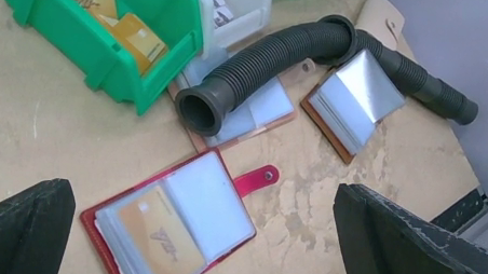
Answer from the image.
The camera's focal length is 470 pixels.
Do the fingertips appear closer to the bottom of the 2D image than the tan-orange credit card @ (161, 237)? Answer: No.
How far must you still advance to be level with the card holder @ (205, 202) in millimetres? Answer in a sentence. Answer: For the fingertips to be even with the card holder @ (205, 202), the arm must advance 160mm.
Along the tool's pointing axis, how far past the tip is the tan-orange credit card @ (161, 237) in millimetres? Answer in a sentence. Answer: In the gripper's forward direction, the gap from the tips to the tan-orange credit card @ (161, 237) measures 117mm.
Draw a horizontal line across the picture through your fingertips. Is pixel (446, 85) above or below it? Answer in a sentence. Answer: In the picture, pixel (446, 85) is above the fingertips.
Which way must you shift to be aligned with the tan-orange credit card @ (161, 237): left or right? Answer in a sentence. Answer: With respect to the fingers, the tan-orange credit card @ (161, 237) is located on the left.
